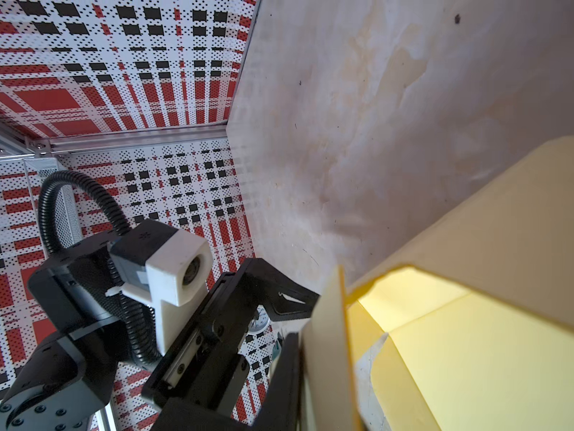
Which has the larger distance to the camera, the spot at pixel [450, 23] or the spot at pixel [64, 230]? The spot at pixel [64, 230] is the more distant one.
Nearer to camera: the spot at pixel [421, 36], or the spot at pixel [173, 172]? The spot at pixel [421, 36].
Depth comparison between the spot at pixel [75, 15] and the spot at pixel [341, 36]: which is farther? Probably the spot at pixel [75, 15].
Could you estimate how far the spot at pixel [499, 149] is from the camera? Around 111 mm.
Estimate the distance that separates the spot at pixel [75, 15] and the spot at pixel [173, 172]. Straight line: 400 mm.
How far is the spot at pixel [64, 230] away from the spot at pixel [450, 23]? The distance is about 765 mm.
How far is the spot at pixel [341, 36] to the spot at pixel [421, 36]? Just about 81 mm.
